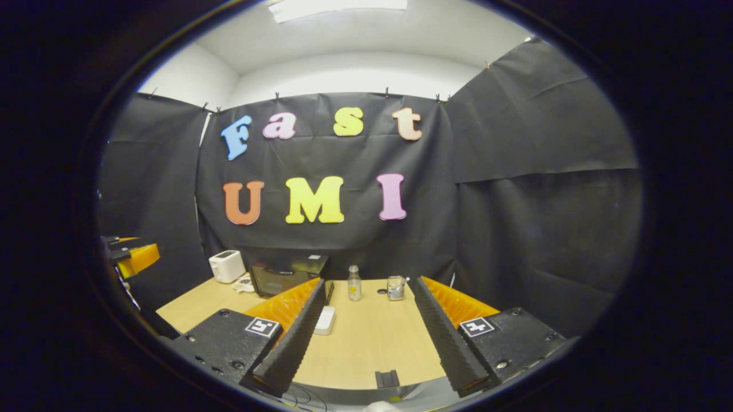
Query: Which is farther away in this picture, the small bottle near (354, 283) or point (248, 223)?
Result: Point (248, 223).
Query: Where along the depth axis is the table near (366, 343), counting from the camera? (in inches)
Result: 16.4 in.
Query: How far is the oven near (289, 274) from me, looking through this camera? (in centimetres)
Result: 63.0 cm.
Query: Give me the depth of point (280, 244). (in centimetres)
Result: 98.2 cm.
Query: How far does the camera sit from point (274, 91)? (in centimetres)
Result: 99.1 cm.
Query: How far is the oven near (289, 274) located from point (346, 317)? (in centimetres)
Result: 28.8 cm.
